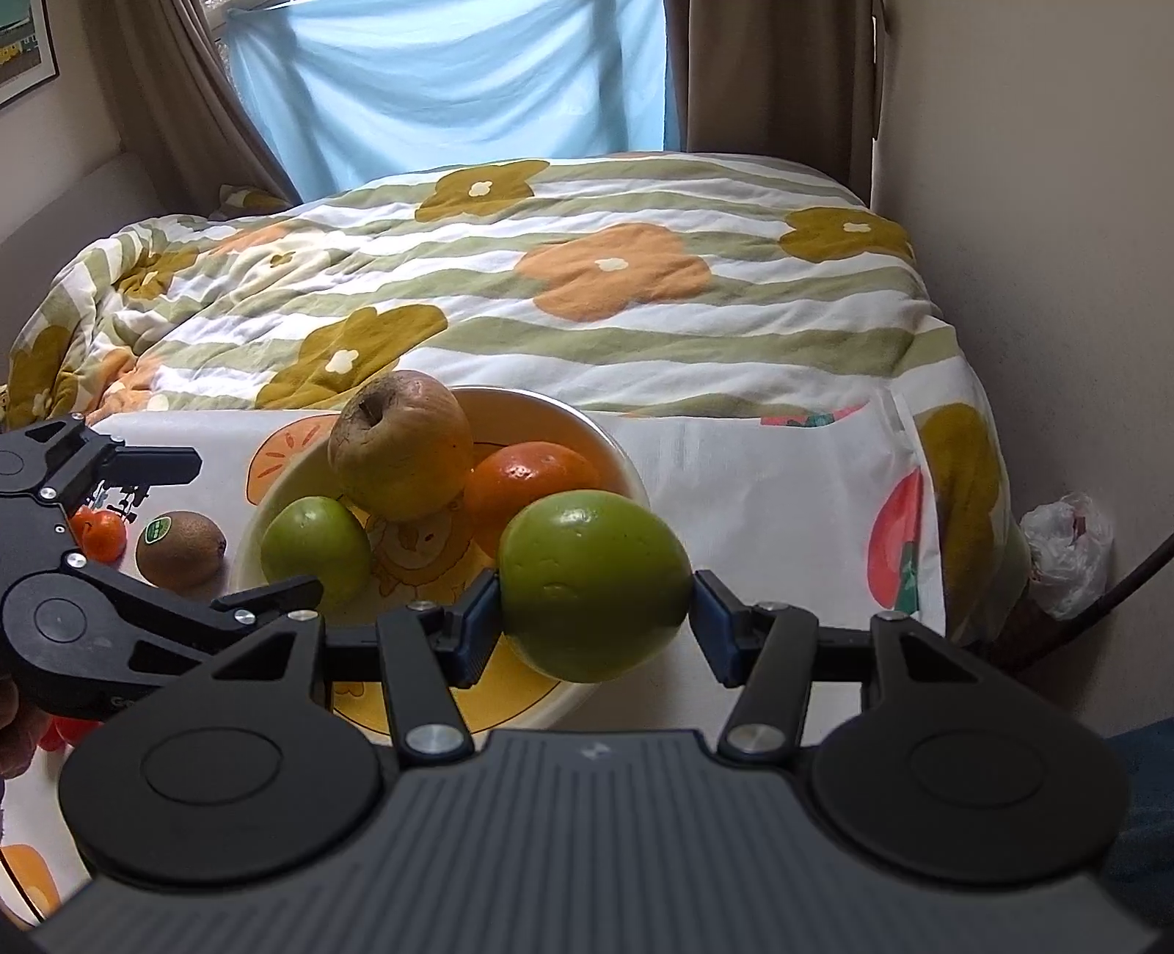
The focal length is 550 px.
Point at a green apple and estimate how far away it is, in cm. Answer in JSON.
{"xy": [596, 577], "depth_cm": 12.0}
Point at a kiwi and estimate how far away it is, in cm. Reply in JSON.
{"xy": [181, 544], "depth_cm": 24.0}
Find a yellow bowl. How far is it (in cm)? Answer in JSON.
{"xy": [430, 558], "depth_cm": 25.4}
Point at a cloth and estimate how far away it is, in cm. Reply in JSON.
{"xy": [181, 117], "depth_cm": 111.2}
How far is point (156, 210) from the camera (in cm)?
121.9
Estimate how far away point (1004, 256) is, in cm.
64.8
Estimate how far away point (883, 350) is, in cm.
58.1
